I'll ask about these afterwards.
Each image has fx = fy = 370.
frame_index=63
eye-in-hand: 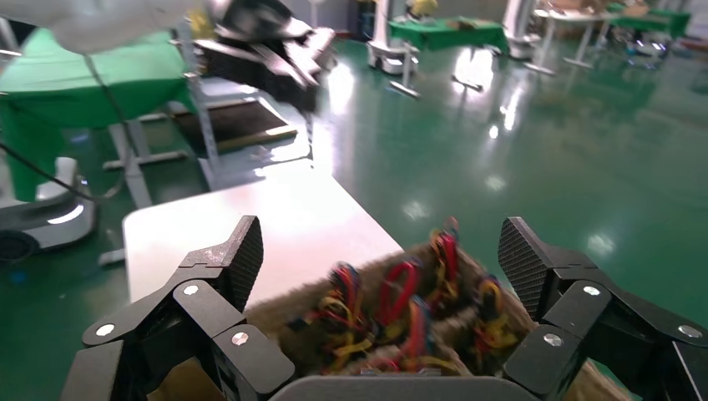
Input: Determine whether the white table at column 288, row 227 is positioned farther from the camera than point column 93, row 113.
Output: no
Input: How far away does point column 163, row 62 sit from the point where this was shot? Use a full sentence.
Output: Seen from the camera, point column 163, row 62 lies at a depth of 127 cm.
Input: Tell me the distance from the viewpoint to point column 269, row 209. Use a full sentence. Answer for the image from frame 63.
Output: The distance from the camera to point column 269, row 209 comes out to 93 cm.
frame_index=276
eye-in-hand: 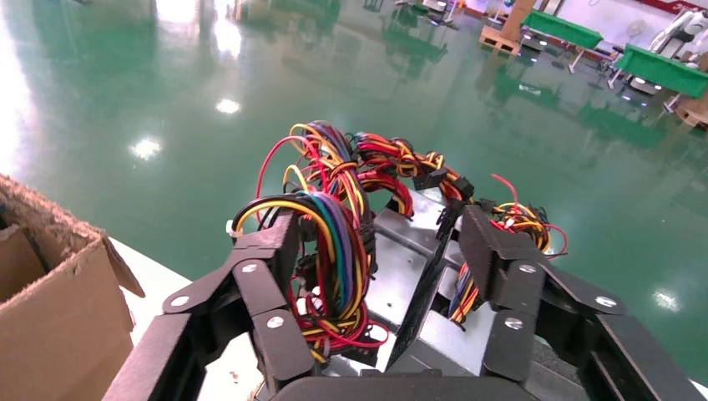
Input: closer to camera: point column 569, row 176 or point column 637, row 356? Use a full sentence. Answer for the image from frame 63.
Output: Between point column 569, row 176 and point column 637, row 356, the one closer to the camera is point column 637, row 356.
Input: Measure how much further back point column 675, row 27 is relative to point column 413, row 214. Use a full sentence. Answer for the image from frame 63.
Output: The distance from the camera to point column 675, row 27 exceeds that to point column 413, row 214 by 178 cm.
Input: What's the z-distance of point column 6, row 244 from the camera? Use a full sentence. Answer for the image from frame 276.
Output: The camera is separated from point column 6, row 244 by 33 cm.
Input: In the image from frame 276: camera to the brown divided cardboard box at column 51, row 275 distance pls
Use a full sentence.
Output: The brown divided cardboard box at column 51, row 275 sits 28 cm from the camera.
